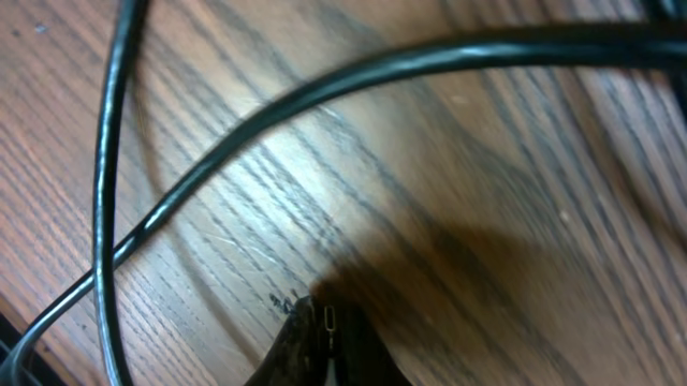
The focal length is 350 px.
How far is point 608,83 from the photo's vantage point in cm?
6.3

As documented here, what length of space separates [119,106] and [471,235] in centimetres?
9.5

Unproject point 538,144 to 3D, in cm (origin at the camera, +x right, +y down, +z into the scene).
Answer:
(4.0, -0.9, 6.9)

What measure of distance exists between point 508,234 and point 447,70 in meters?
0.038

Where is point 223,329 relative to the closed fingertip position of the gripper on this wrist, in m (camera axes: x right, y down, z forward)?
(-0.038, 0.011, 0.019)

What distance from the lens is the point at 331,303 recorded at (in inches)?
3.84

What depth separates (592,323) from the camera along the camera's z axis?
7.9 cm

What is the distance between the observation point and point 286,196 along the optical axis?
0.089 metres

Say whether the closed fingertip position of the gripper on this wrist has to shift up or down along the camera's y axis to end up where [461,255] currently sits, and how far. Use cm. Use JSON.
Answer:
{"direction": "up", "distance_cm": 2.0}

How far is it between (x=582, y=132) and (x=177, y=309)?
0.406 feet

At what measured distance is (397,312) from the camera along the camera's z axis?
0.303ft

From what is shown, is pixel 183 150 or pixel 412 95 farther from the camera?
pixel 183 150

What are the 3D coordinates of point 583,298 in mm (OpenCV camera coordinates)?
(55, 24, 78)

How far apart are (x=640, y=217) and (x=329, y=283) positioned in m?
0.071

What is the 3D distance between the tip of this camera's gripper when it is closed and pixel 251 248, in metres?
0.031

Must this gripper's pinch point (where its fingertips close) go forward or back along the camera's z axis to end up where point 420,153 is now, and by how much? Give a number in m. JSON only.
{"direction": "back", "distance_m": 0.018}

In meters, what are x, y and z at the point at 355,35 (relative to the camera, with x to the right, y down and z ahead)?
(0.003, -0.032, 0.071)

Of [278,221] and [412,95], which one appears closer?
[412,95]

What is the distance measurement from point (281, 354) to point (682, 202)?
8.1 centimetres

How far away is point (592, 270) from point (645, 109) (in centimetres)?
3.4

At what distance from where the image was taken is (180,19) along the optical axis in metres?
0.080

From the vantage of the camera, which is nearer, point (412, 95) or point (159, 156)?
point (412, 95)

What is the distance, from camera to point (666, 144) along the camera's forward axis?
0.063 metres

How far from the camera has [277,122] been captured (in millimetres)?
82

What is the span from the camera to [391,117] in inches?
2.97
